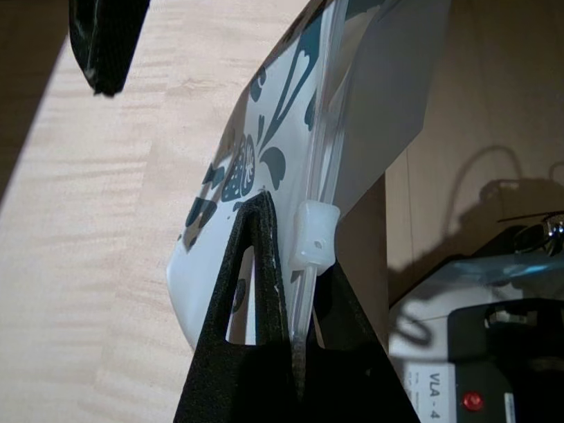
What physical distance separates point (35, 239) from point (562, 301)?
2.468ft

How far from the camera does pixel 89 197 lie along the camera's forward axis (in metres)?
0.24

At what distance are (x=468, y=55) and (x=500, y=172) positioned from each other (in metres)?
0.37

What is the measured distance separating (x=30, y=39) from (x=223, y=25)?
138mm

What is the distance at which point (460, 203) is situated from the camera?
1.10m

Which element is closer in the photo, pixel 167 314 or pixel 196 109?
pixel 167 314

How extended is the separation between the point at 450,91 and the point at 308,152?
1260mm

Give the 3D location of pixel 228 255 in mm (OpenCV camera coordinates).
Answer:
(-13, 10, 107)

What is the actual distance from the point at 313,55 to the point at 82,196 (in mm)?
174

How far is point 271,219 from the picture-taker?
112 mm

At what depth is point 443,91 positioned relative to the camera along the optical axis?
1.24 metres

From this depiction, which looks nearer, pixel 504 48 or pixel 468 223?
pixel 468 223

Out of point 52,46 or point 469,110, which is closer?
point 52,46

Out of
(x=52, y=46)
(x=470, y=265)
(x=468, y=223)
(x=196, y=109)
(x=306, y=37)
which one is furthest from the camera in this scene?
(x=468, y=223)

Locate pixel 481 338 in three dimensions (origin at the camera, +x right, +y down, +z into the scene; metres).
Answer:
(0.297, 0.191, 0.701)

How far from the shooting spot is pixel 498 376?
676 mm

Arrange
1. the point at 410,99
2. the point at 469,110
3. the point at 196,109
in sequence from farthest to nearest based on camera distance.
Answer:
1. the point at 469,110
2. the point at 196,109
3. the point at 410,99

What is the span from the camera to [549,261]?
0.74 metres

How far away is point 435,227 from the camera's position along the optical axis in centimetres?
107.3

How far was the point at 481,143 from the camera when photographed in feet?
3.85

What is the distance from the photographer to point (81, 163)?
249 mm

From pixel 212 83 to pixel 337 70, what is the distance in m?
0.18

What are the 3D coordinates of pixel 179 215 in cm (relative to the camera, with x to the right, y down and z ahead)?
(-5.4, 0.2, 23.1)
